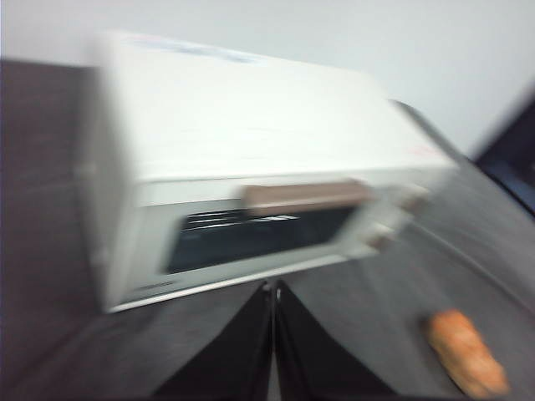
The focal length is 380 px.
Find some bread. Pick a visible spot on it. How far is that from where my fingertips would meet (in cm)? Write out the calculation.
Where the fingertips would meet: at (276, 291), depth ≈ 12.3 cm
Bread: at (463, 350), depth ≈ 48.8 cm
Forward = object depth - fingertip depth = 48.8 - 12.3 = 36.5 cm
Right of the fingertips ≈ 24.2 cm
Down from the fingertips ≈ 16.2 cm
Straight-line distance = sqrt(forward^2 + right^2 + down^2) = sqrt(36.5^2 + 24.2^2 + 16.2^2) = 46.7 cm
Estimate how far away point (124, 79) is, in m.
0.323
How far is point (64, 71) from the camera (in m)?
0.647
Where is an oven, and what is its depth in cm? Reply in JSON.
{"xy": [251, 166], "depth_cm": 30.5}
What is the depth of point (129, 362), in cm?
36.2
